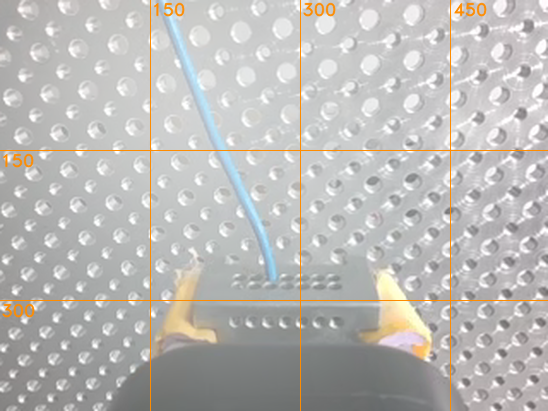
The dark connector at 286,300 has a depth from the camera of 11.3 cm.
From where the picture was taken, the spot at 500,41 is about 24.1 cm away.
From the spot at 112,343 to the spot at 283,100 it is 18.2 cm.
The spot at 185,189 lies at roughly 27.7 cm from the camera.
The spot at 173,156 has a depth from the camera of 27.1 cm.
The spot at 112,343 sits 31.6 cm from the camera.
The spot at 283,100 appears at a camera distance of 25.7 cm.
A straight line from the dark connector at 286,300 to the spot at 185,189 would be 17.4 cm long.
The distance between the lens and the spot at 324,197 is 27.4 cm.
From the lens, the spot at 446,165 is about 26.3 cm away.
